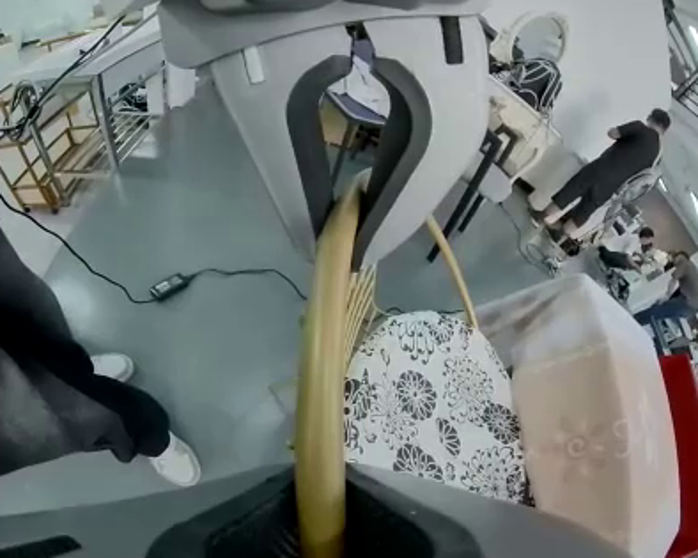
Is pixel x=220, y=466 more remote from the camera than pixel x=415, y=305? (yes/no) No.
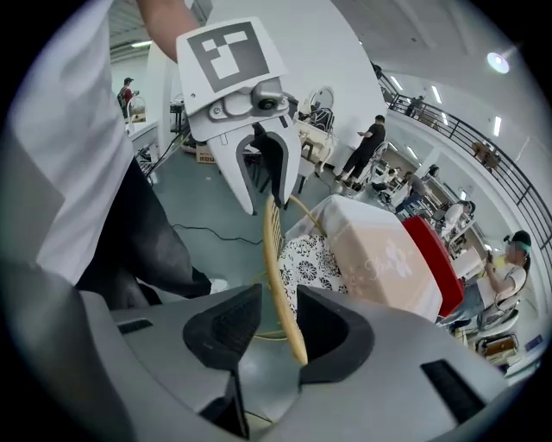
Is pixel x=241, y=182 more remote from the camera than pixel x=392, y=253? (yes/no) No.
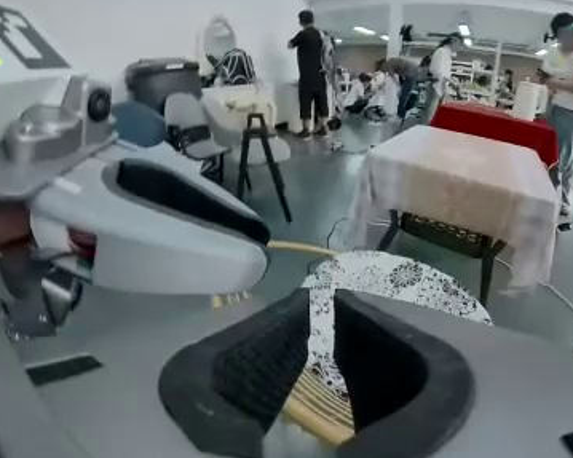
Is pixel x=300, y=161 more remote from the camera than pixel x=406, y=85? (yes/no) No.
